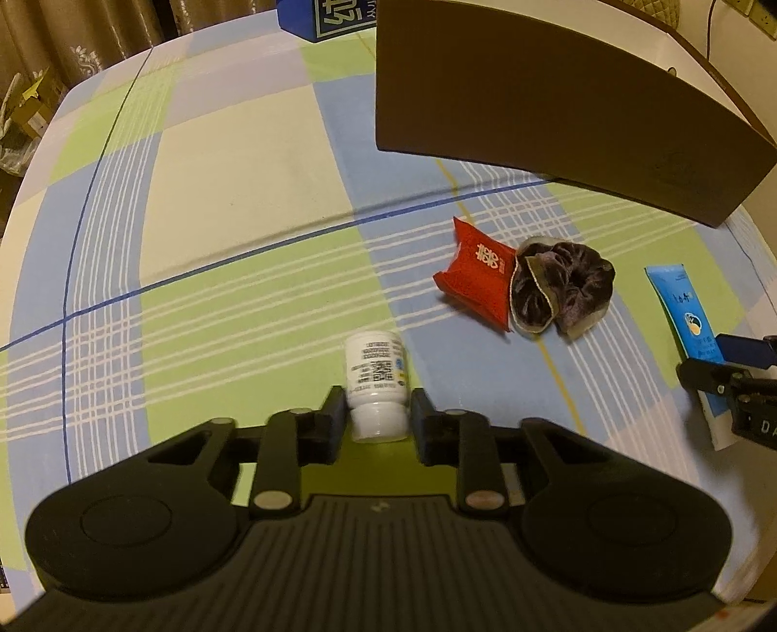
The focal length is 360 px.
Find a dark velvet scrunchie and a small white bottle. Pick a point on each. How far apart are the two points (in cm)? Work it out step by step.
Dark velvet scrunchie: pixel (563, 287), depth: about 16.5 cm
Small white bottle: pixel (375, 374), depth: about 14.5 cm
Difference in the image plane: about 10.1 cm
Depth difference = 16.5 - 14.5 = 2.0 cm
Distance = sqrt(difference in the image plane^2 + depth difference^2) = sqrt(10.1^2 + 2.0^2) = 10.3 cm
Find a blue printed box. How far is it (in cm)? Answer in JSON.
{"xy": [325, 17], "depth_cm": 30.5}
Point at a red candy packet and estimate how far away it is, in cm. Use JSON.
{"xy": [474, 276], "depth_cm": 17.2}
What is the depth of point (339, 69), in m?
0.298
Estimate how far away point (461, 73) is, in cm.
17.5
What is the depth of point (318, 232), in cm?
21.3
